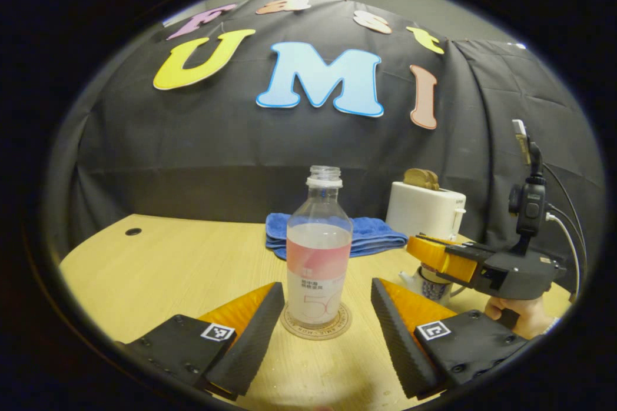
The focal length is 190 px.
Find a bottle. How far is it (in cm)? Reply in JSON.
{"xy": [318, 226], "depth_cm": 14.5}
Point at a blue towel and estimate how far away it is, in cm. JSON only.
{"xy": [376, 238], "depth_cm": 43.4}
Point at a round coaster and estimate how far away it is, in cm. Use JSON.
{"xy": [329, 330], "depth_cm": 17.8}
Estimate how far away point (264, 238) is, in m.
0.45
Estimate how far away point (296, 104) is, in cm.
45.0
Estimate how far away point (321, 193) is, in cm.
15.5
